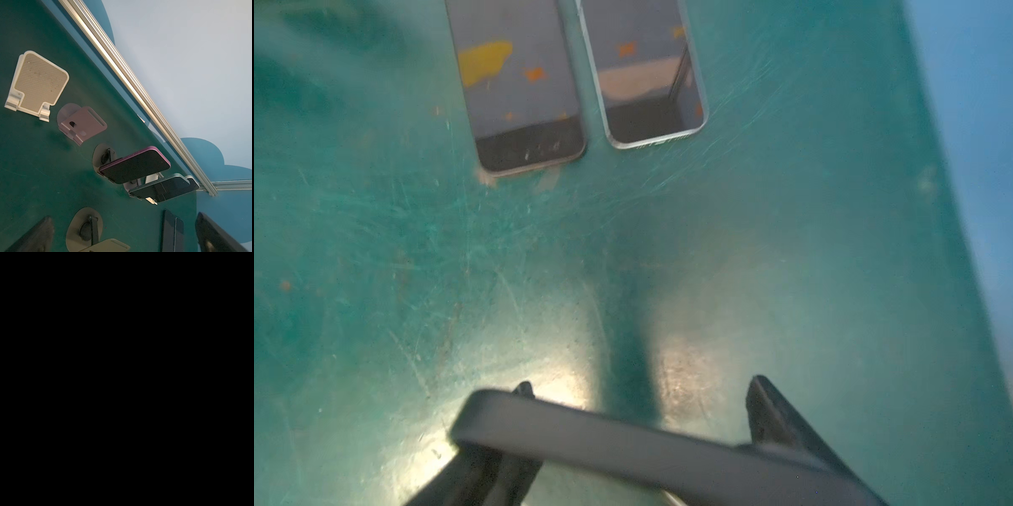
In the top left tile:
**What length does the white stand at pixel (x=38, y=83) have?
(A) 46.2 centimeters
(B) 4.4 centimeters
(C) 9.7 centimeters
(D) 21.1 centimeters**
(C) 9.7 centimeters

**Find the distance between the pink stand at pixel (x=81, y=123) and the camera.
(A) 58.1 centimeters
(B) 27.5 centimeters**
(B) 27.5 centimeters

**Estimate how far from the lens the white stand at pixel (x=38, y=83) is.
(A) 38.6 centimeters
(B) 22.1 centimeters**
(B) 22.1 centimeters

